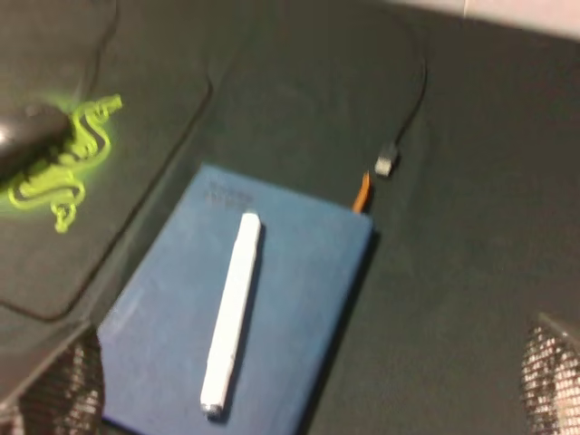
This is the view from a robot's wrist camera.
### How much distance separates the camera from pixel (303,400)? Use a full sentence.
Pixel (303,400) is at a depth of 14.3 inches.

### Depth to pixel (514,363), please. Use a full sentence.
The camera is separated from pixel (514,363) by 15.3 inches.

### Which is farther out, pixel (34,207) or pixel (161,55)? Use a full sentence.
In terms of distance to the camera, between pixel (34,207) and pixel (161,55) the larger belongs to pixel (161,55).

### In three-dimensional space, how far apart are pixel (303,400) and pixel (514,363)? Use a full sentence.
Measured in 3D, the distance from pixel (303,400) to pixel (514,363) is 5.9 inches.

